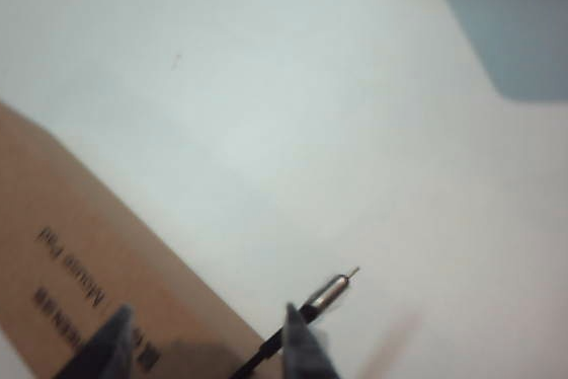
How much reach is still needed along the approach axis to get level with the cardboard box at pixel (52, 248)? 4.0 inches
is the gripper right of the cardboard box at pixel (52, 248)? Yes
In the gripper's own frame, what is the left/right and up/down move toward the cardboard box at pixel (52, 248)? 3.5 inches to the left, 3.0 inches down
